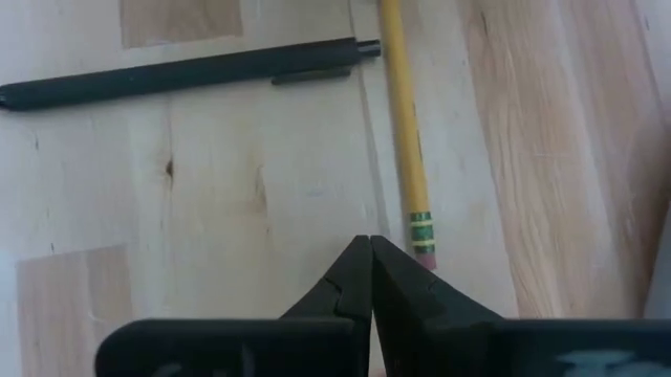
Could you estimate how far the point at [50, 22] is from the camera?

12.9 centimeters.

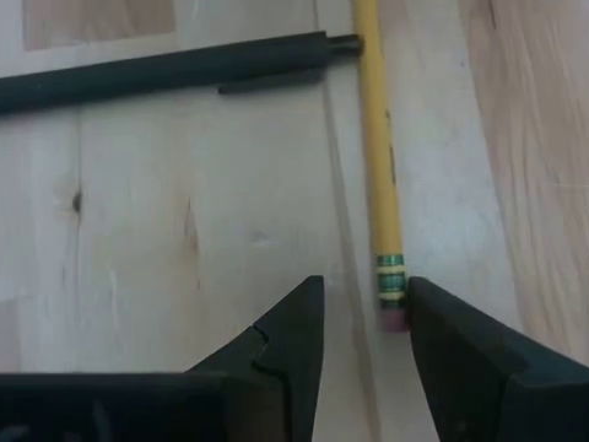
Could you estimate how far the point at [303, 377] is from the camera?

7.1 centimeters.

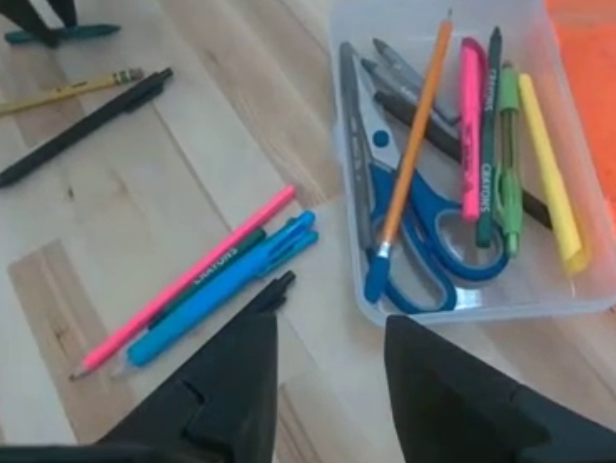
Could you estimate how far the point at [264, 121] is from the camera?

36.2 centimeters.

